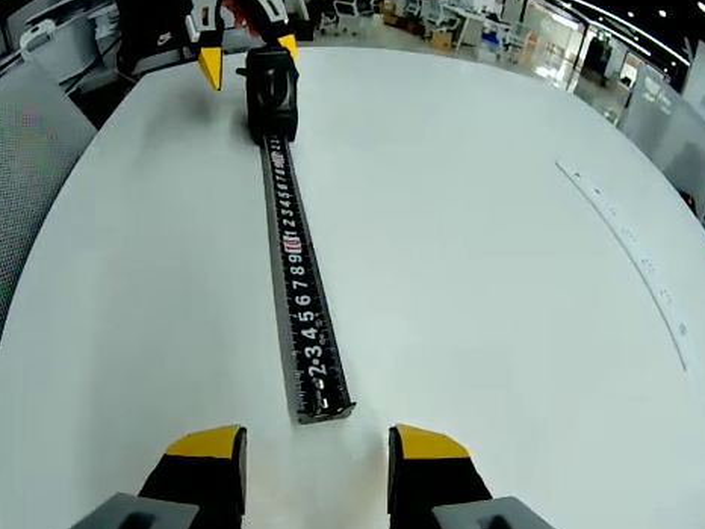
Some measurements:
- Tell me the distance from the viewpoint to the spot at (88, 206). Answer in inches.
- Close to 8.2 in.
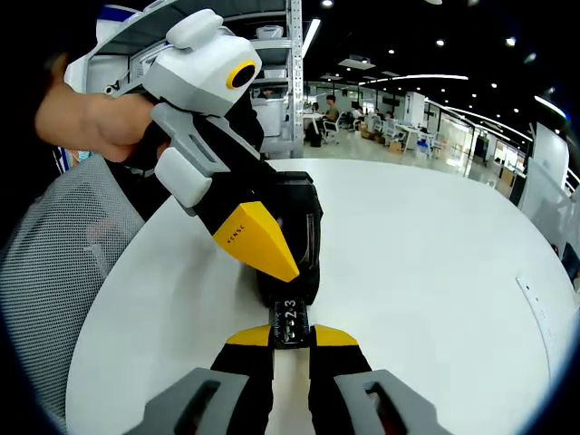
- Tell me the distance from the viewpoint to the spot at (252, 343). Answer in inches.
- Close to 3.1 in.
